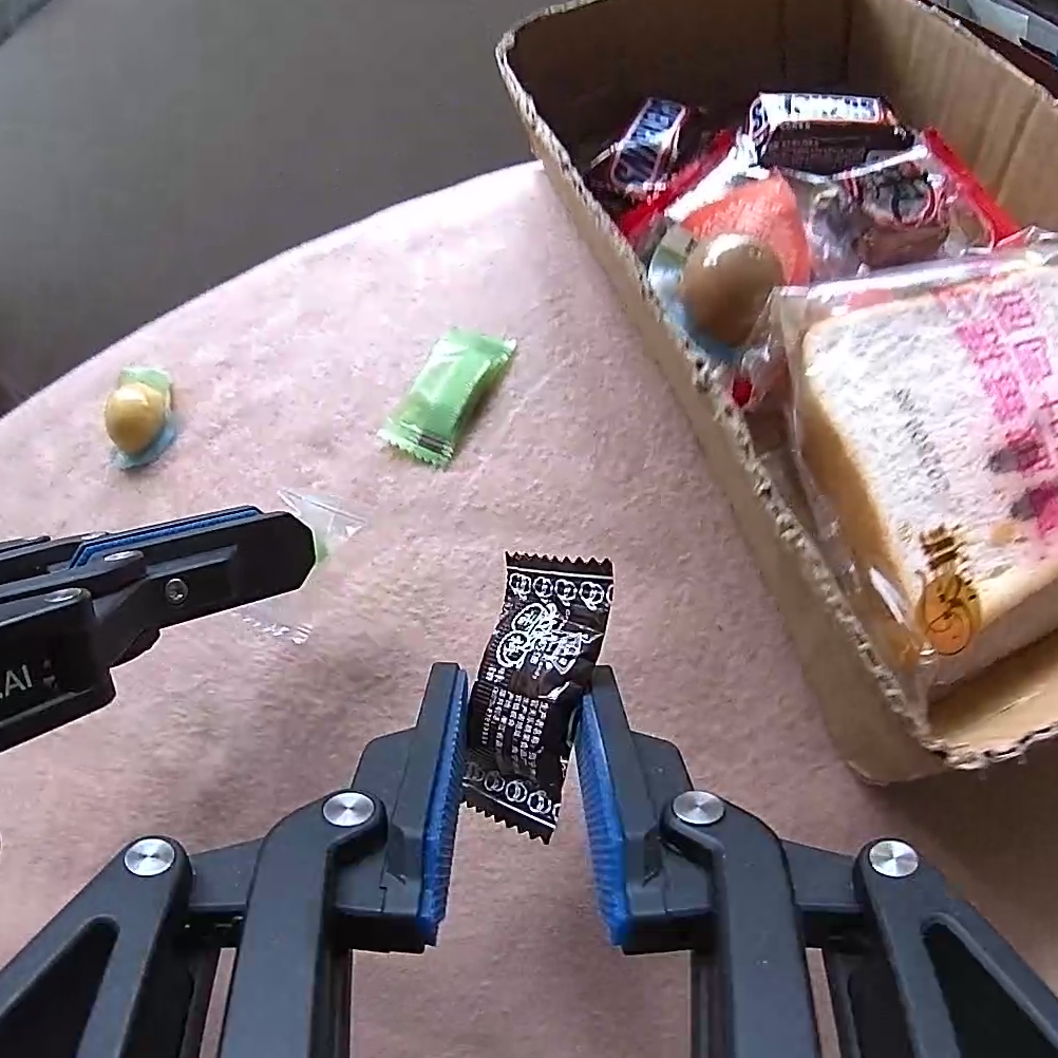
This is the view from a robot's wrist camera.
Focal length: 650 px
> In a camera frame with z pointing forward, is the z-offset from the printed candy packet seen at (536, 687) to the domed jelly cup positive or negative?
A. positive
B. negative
A
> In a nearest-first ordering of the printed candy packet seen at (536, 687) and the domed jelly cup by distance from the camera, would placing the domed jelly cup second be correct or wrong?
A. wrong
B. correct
B
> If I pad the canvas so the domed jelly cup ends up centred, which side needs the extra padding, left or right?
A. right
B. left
B
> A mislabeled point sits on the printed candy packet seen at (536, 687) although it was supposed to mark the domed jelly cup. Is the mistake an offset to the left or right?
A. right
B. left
A
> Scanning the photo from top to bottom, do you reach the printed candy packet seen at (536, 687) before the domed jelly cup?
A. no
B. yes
A
